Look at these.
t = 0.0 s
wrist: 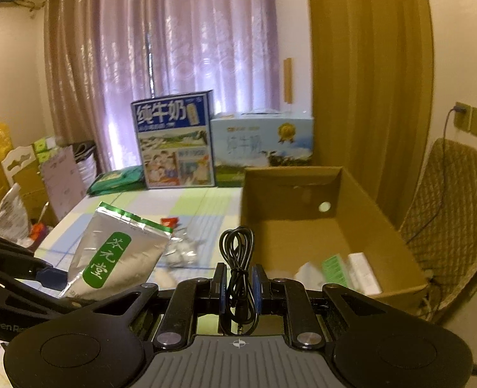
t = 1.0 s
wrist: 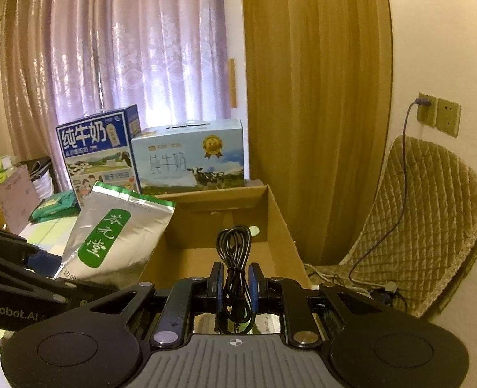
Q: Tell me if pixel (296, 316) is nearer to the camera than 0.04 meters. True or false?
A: False.
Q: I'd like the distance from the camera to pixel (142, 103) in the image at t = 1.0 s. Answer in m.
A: Pixel (142, 103) in the image at t = 1.0 s appears at a camera distance of 1.4 meters.
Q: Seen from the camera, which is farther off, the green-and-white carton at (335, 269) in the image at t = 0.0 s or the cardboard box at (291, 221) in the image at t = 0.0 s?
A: Between the green-and-white carton at (335, 269) in the image at t = 0.0 s and the cardboard box at (291, 221) in the image at t = 0.0 s, the object deeper in the scene is the cardboard box.
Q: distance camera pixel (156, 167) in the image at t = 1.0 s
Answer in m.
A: From the lens, pixel (156, 167) in the image at t = 1.0 s is about 0.6 meters away.
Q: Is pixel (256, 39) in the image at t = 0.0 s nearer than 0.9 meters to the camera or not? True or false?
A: False.
